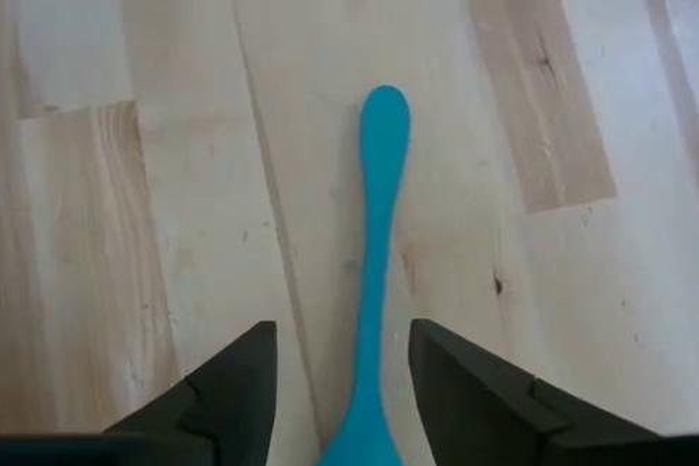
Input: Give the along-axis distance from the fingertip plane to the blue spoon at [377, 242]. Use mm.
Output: around 62 mm
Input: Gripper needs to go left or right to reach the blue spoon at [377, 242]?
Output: right
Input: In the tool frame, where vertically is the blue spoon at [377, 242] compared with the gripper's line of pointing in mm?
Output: up: 5 mm
